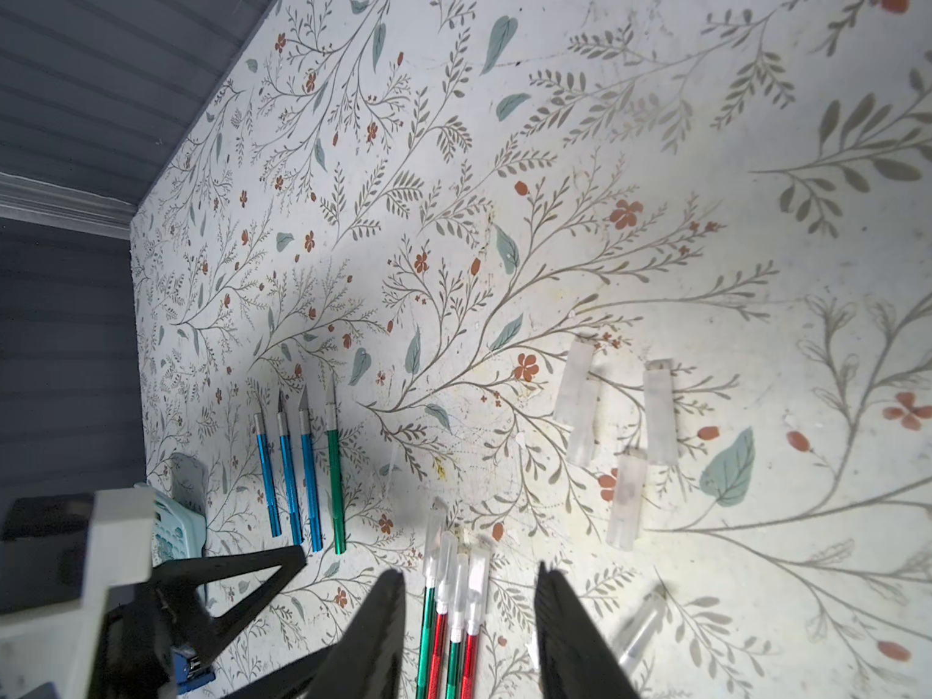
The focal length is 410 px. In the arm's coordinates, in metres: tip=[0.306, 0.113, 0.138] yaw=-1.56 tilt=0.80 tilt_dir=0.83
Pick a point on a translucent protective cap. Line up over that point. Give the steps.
Translucent protective cap: at (479, 553)
Where the gripper would land: (636, 485)
Error right in the picture: about -0.095 m
Error up in the picture: about -0.053 m
Picture right, in the arm's axes = (cos(yaw), sin(yaw)) = (cos(-1.56), sin(-1.56)) = (0.011, -1.000)
Picture up, in the arm's axes = (-sin(yaw), cos(yaw)) = (1.000, 0.011)
Move = error right * picture right + error up * picture up = -0.095 * (0.011, -1.000) + (-0.053) * (1.000, 0.011) = (-0.054, 0.094) m
Target = tip + move = (0.306, 0.113) + (-0.054, 0.094) = (0.252, 0.207) m
Length of the move = sqrt((-0.054)^2 + 0.094^2) = 0.108 m
Lined up before moving (within 0.02 m)? 0.108 >= 0.02, so no
